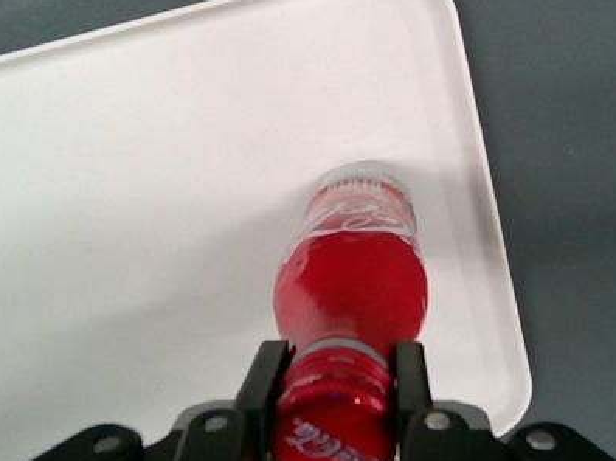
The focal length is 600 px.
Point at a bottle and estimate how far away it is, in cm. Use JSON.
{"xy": [352, 278], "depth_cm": 18.2}
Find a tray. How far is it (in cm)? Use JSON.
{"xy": [87, 199], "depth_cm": 30.9}
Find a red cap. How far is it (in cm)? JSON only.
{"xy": [335, 432], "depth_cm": 13.0}
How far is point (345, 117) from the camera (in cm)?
30.1
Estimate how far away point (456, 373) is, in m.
0.334
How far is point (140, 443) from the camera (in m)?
0.106
